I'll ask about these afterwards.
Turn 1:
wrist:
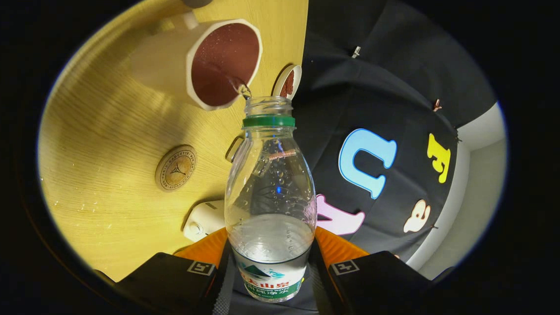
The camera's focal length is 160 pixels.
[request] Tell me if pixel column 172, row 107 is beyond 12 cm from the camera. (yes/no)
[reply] yes
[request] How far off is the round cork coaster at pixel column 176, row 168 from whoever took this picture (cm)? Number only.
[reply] 23.1
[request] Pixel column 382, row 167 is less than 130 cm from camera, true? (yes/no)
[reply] yes
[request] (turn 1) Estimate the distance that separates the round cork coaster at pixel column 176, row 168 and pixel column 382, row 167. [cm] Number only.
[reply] 78.6
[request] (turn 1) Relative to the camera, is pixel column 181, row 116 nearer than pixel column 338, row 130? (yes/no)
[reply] yes
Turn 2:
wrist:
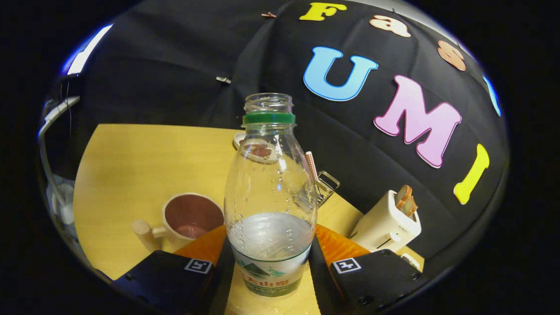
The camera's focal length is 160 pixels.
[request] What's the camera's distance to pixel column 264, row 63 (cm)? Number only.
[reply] 83.6
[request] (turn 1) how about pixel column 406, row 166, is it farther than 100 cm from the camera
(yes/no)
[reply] no
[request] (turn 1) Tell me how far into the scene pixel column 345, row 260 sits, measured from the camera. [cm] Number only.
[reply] 7.3
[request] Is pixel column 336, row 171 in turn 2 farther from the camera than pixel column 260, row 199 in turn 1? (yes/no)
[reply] yes
